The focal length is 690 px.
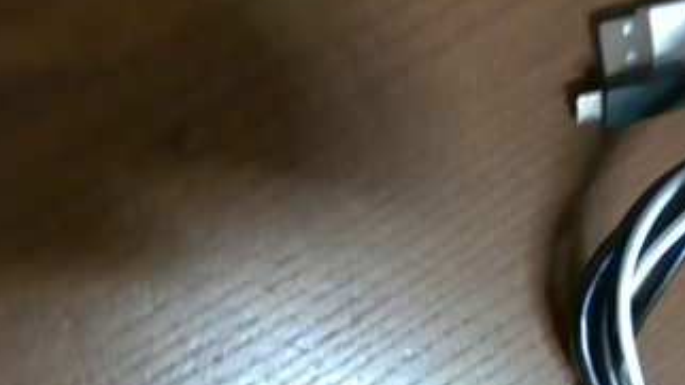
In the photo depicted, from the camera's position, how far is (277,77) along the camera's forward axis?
14.0 centimetres

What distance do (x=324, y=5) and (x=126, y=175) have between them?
1.93 inches

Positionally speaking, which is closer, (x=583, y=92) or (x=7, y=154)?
(x=7, y=154)

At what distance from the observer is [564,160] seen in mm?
156

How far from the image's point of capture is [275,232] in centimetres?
14.3

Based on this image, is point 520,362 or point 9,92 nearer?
point 9,92

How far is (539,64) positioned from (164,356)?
10.0 centimetres

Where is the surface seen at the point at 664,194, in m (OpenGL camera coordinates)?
(0.068, 0.000, -0.139)

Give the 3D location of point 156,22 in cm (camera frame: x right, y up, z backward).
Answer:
(-3.2, 3.0, -13.4)

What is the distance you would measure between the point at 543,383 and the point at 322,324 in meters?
0.059

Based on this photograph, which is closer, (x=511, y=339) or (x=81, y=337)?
(x=81, y=337)

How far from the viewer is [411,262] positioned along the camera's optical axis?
150mm

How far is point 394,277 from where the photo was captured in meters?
0.150

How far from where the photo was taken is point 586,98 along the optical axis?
151mm

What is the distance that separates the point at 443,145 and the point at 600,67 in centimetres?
4.3

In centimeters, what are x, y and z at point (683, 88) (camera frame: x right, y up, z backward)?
(7.7, 2.4, -14.9)

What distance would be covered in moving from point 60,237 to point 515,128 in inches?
3.67

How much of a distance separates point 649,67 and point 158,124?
106mm

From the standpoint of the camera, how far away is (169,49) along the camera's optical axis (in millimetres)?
135

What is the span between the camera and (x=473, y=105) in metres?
0.149

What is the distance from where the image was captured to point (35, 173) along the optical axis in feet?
0.435
